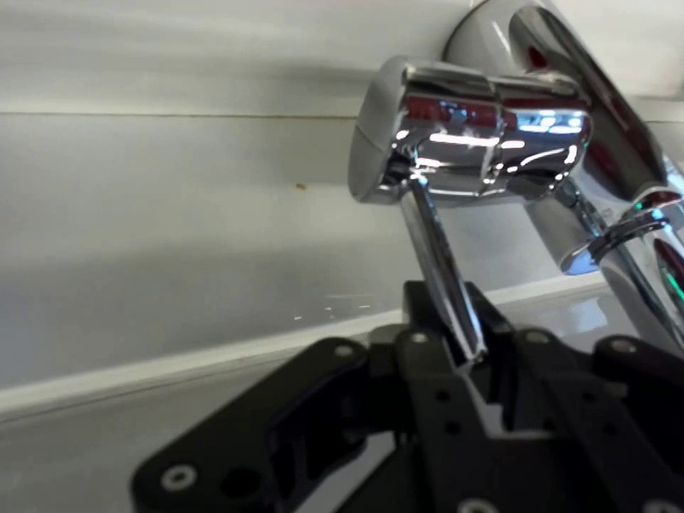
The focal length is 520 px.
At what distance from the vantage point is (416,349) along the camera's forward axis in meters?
0.122

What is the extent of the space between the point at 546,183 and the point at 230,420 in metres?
0.139

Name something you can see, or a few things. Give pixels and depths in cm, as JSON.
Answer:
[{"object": "lever", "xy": [442, 264], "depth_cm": 15.0}]

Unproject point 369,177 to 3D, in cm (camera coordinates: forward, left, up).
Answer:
(17.2, -0.9, 2.6)

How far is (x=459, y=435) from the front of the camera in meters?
0.086

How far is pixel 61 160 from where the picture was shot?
178 millimetres

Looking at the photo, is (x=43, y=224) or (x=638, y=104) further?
(x=638, y=104)

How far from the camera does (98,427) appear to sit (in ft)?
0.491

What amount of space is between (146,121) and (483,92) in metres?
0.125

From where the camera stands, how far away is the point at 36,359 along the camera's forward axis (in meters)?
0.143

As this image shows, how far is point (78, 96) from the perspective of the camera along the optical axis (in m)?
0.185

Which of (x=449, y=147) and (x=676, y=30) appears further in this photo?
(x=676, y=30)

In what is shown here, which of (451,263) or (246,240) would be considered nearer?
(451,263)

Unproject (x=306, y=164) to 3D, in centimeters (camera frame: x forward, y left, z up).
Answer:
(22.0, 1.5, 3.9)

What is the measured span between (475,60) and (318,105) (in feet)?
0.228

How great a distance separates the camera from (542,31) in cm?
21.1

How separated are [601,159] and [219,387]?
0.503 feet

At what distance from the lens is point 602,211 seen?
0.182 meters
